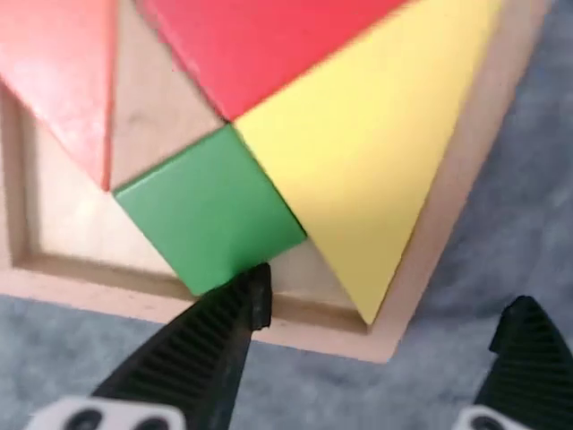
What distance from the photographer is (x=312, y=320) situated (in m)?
0.120

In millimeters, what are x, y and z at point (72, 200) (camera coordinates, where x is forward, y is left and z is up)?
(110, 61, 4)

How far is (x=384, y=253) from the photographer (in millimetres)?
108

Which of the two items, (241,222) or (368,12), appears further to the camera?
(241,222)

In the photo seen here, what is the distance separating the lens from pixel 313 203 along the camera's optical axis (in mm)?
103

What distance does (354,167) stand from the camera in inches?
3.88

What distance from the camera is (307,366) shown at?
13.6 cm

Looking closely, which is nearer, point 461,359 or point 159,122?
point 159,122

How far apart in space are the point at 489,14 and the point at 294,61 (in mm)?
42

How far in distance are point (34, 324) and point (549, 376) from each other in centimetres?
14.3

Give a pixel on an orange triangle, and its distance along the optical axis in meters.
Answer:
(64, 81), 0.092 meters

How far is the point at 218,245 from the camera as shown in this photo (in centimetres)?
10.9

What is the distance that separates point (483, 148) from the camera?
3.74 inches

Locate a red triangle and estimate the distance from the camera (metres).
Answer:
[260, 45], 0.087 metres

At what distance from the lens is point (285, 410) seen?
0.472ft

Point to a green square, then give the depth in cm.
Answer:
[210, 215], 10.6 cm

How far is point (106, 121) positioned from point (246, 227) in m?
0.042

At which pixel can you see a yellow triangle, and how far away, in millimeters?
(377, 161), 98 millimeters

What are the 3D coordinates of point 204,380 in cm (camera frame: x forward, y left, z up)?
(8.4, 1.9, -3.4)

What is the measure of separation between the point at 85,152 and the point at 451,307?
11.2 cm

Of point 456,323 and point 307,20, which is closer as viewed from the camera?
point 307,20
